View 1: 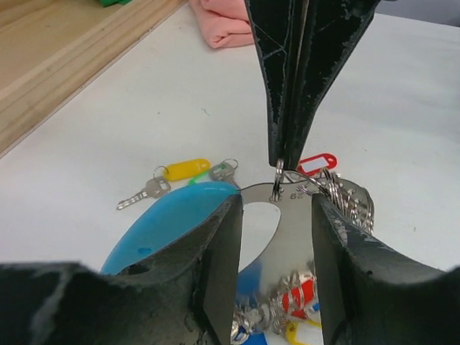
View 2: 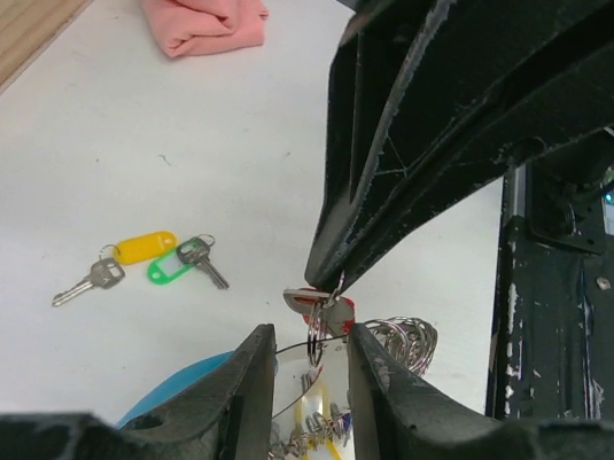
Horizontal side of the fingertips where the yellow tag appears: left
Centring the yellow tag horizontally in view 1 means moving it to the left.
